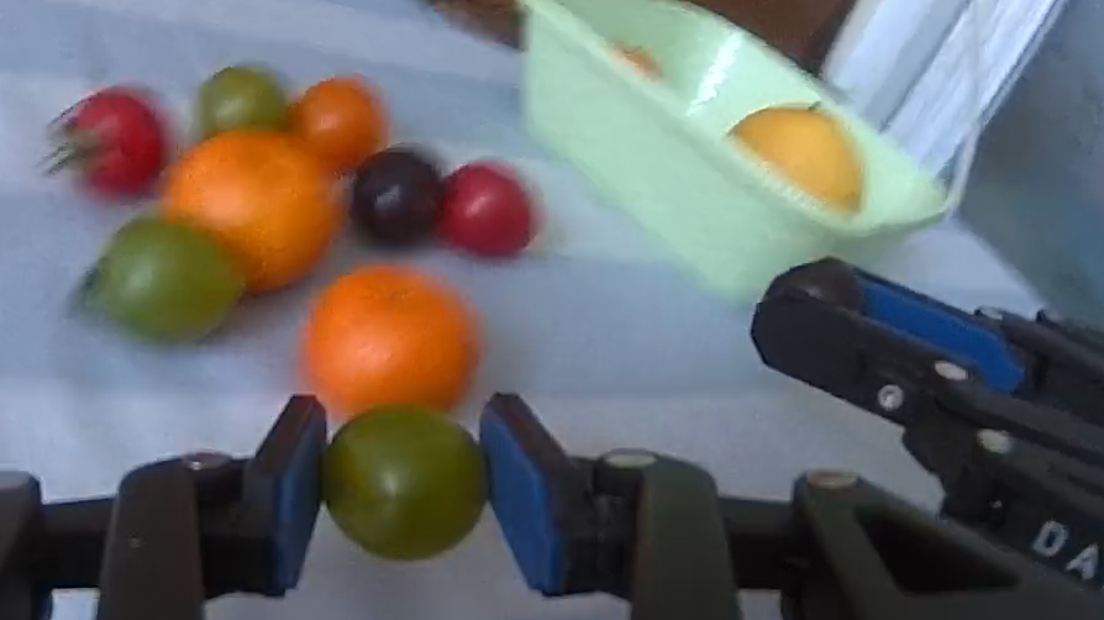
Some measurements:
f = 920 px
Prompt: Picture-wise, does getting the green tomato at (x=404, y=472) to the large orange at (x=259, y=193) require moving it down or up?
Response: Up.

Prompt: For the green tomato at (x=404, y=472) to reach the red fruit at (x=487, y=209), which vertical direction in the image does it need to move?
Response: Up.

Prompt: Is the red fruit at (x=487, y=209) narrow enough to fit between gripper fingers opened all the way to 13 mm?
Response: Nope.

